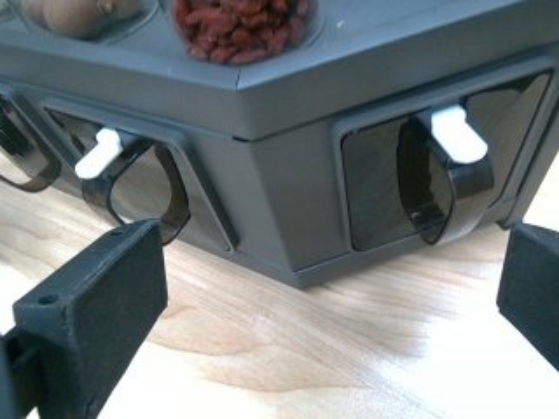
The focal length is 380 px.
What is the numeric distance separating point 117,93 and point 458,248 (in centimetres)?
19.1

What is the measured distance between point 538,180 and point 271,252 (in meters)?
0.140

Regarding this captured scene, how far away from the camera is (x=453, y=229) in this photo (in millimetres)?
147

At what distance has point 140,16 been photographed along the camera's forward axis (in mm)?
186

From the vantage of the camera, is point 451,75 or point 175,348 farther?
point 175,348

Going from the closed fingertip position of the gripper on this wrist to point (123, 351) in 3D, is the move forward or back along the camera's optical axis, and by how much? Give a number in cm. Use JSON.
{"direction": "back", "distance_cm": 3.4}

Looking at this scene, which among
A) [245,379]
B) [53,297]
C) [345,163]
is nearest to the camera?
[53,297]

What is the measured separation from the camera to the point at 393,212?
16.9cm

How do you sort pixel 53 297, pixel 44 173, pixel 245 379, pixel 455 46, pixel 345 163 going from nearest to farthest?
pixel 53 297, pixel 455 46, pixel 345 163, pixel 245 379, pixel 44 173

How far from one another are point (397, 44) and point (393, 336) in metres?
0.143

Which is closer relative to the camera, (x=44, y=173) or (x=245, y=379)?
(x=245, y=379)

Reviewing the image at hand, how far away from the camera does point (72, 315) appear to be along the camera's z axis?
0.204ft

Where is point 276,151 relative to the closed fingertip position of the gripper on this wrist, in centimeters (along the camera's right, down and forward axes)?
(-1.5, -2.8, 1.6)

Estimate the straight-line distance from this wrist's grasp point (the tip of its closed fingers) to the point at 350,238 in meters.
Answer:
0.063

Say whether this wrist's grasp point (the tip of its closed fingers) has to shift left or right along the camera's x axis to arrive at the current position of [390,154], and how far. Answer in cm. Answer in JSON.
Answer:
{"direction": "right", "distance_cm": 2.7}

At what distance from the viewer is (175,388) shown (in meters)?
0.198

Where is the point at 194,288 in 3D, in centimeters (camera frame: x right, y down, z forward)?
(-5.1, 4.8, 23.2)

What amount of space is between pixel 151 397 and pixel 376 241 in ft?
0.460

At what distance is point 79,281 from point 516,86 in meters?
0.145

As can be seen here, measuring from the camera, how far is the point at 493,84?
0.411ft

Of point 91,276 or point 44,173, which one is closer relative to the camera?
point 91,276

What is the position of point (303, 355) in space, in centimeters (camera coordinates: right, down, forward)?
(1.3, 7.6, 19.6)

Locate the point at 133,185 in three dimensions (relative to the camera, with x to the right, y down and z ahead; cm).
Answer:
(-7.7, -1.2, 20.4)

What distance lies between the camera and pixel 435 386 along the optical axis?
175 mm

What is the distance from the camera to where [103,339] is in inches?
2.80

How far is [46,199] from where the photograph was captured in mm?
307

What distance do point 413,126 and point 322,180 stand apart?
0.038m
